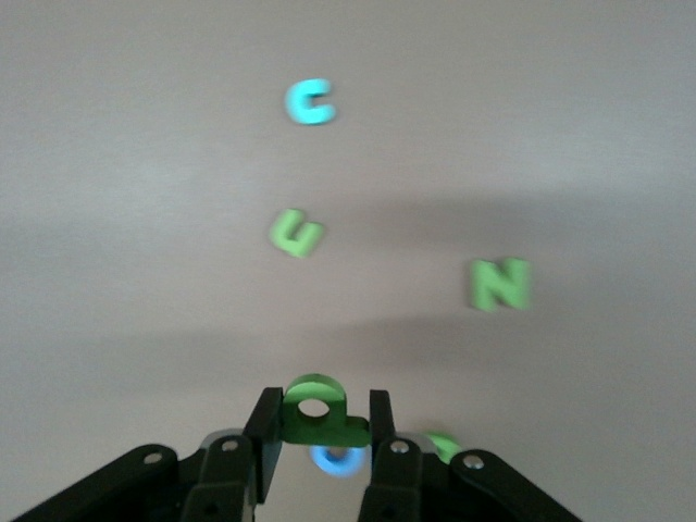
Prompt: Pixel <488, 455> is it farther from camera than pixel <514, 330>?
Response: No.

Prompt: Find the depth of pixel <603, 74>. Answer in a sentence.
Response: The estimated depth of pixel <603, 74> from the camera is 242 millimeters.

Prompt: Measure how far pixel <277, 332> and pixel <463, 424> are from each other. Answer in a sentence.
Response: The Euclidean distance from pixel <277, 332> to pixel <463, 424> measures 132 millimeters.

Prompt: From this vantage point, how far off is pixel <277, 332>? Answer in a sentence.
Response: By my estimate, pixel <277, 332> is 257 millimeters from the camera.

Prompt: Say the depth of pixel <663, 226>. Answer in a sentence.
Response: The range from the camera to pixel <663, 226> is 255 millimeters.

